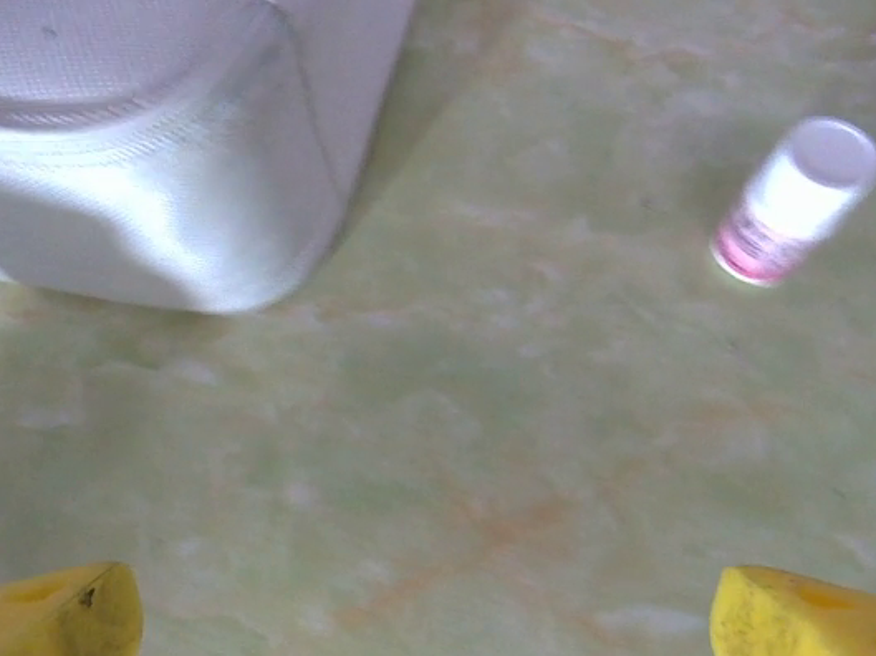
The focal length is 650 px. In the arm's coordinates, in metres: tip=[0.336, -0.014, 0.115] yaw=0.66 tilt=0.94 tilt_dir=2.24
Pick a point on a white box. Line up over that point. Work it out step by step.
White box: pixel (103, 123)
Where the gripper would land: (430, 604)
Offset right in the image ≈ -0.071 m
Offset up in the image ≈ 0.092 m
Image right, in the arm's axes = (cos(yaw), sin(yaw)) = (cos(0.66), sin(0.66)) = (0.790, 0.613)
Image up, in the arm's axes = (-sin(yaw), cos(yaw)) = (-0.613, 0.790)
Move = offset right × image right + offset up × image up = -0.071 × (0.790, 0.613) + 0.092 × (-0.613, 0.790) = (-0.112, 0.029) m
Target = tip + move = (0.336, -0.014) + (-0.112, 0.029) = (0.224, 0.015) m
Distance to move = √((-0.112)² + 0.029²) = 0.116 m
Lined up before the move (within 0.02 m)? 0.116 ≥ 0.02, so no
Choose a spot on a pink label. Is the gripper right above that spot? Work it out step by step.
Pink label: pixel (762, 244)
Where the gripper would land: (430, 604)
Offset right in the image ≈ 0.104 m
Offset up in the image ≈ 0.104 m
Image right, in the arm's axes = (cos(yaw), sin(yaw)) = (cos(0.66), sin(0.66)) = (0.790, 0.613)
Image up, in the arm's axes = (-sin(yaw), cos(yaw)) = (-0.613, 0.790)
Move = offset right × image right + offset up × image up = 0.104 × (0.790, 0.613) + 0.104 × (-0.613, 0.790) = (0.018, 0.146) m
Target = tip + move = (0.336, -0.014) + (0.018, 0.146) = (0.354, 0.132) m
Distance to move = √(0.018² + 0.146²) = 0.147 m
Lined up (within 0.02 m)? 0.147 ≥ 0.02, so no
